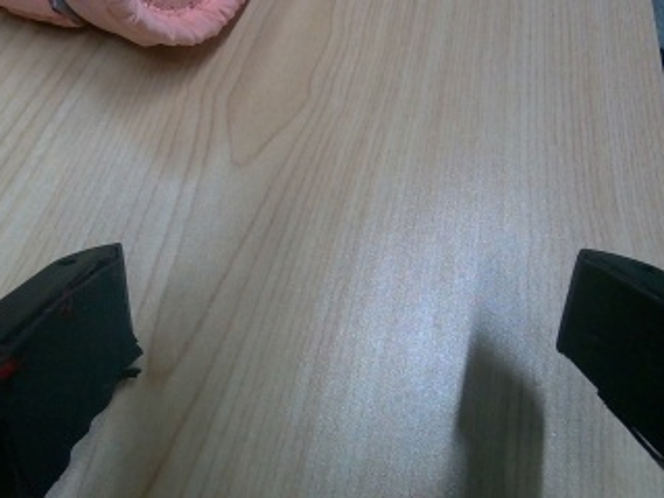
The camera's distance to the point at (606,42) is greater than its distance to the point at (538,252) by 1.8 inches.
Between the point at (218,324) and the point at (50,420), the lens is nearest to the point at (50,420).
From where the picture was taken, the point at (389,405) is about 3.8 inches away.
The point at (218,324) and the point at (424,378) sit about 1.9 inches from each other.
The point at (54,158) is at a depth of 4.5 inches.
